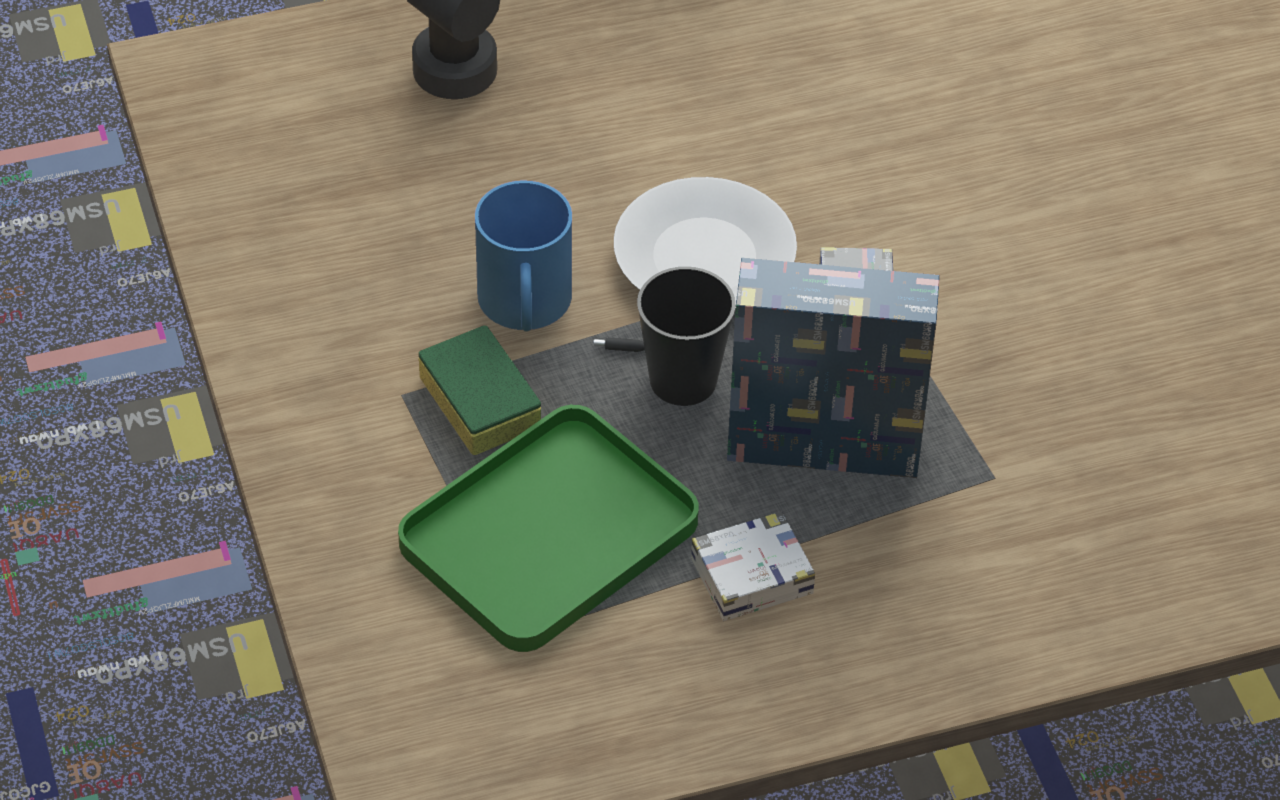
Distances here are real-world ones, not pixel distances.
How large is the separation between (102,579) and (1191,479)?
4.650 feet

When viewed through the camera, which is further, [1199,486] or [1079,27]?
[1079,27]

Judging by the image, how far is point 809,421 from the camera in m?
2.914

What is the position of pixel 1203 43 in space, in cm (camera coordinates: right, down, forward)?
(55.9, -35.4, 332.7)

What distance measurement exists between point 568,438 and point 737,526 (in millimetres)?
191

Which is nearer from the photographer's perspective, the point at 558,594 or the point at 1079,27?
the point at 558,594

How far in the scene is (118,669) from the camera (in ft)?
12.339

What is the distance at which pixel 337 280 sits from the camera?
122.11 inches

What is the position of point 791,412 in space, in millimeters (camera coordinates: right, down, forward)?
(131, 11, 2908)

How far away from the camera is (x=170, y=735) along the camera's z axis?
12.153 feet

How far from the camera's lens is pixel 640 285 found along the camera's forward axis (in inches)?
121.07

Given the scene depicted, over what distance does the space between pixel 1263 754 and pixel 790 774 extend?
110.9cm

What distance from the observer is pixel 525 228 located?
3085 millimetres

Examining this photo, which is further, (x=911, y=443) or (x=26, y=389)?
(x=26, y=389)

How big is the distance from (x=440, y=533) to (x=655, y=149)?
0.510 meters

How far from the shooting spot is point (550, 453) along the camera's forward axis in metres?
2.966

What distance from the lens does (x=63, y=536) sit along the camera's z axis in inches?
152.85
